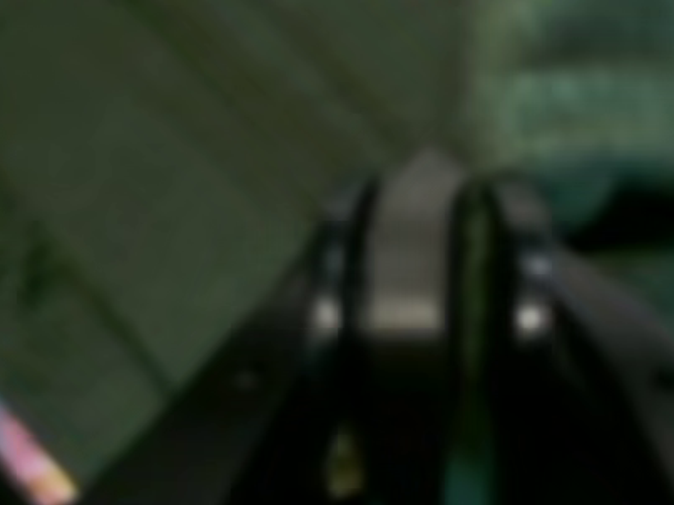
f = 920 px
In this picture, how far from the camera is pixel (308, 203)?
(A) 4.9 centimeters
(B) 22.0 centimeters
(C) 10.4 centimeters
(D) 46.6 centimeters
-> B
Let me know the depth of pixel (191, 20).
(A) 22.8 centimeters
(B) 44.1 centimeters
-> A
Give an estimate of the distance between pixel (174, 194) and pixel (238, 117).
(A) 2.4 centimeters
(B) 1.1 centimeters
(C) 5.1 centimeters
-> A
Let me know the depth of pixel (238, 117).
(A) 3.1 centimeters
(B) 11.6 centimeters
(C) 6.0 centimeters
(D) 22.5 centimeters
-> D
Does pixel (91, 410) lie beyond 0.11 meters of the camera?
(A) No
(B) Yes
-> B
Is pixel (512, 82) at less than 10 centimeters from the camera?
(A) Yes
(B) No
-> B
